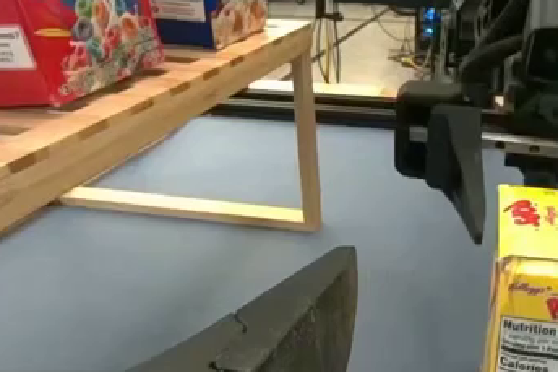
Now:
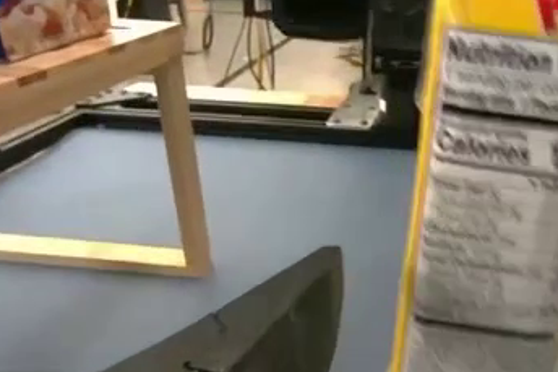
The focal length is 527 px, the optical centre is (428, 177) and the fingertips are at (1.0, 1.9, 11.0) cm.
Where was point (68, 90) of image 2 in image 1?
[252, 71]
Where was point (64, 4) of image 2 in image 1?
[244, 7]
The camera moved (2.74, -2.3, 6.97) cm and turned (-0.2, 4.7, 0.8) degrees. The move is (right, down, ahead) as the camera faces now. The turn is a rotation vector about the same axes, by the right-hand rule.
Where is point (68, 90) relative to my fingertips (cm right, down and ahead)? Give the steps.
Same point in image 1: (252, 71)
Lens distortion: small
Without the rotation = (252, 71) rotated by (0.2, -4.7, -0.8) degrees = (201, 69)
Disparity in x = 201 - 68 = 133 px
Pixels from centre = 201 - 428 = -227 px
Depth = (focal length * move right - pixels from centre * move ahead) / disparity = (527 * 2.74 - (-227) * 6.97) / 133 = (1443.98 - (-1582.19)) / 133 = 3026.17 / 133 = 22.8 cm
Right of the camera ~ -15.8 cm
Down from the camera ~ -3.8 cm
Offset = (right, down, depth) - fingertips = (-15.8, -3.8, 22.8) - (1.0, 1.9, 11.0) = (-16.8, -5.7, 11.8) cm
Between the fingers? no
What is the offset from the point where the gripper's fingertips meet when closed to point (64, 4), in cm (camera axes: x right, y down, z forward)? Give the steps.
Same point in image 1: (244, 7)
Lens distortion: small
Without the rotation = (244, 7) rotated by (0.2, -4.7, -0.8) degrees = (191, 2)
Disparity in x = 191 - 64 = 127 px
Pixels from centre = 191 - 428 = -237 px
Depth = (focal length * move right - pixels from centre * move ahead) / disparity = (527 * 2.74 - (-237) * 6.97) / 127 = (1443.98 - (-1651.89)) / 127 = 3095.87 / 127 = 24.4 cm
Right of the camera ~ -17.1 cm
Down from the camera ~ -8.1 cm
Offset = (right, down, depth) - fingertips = (-17.1, -8.1, 24.4) - (1.0, 1.9, 11.0) = (-18.1, -10.0, 13.4) cm
Between the fingers? no
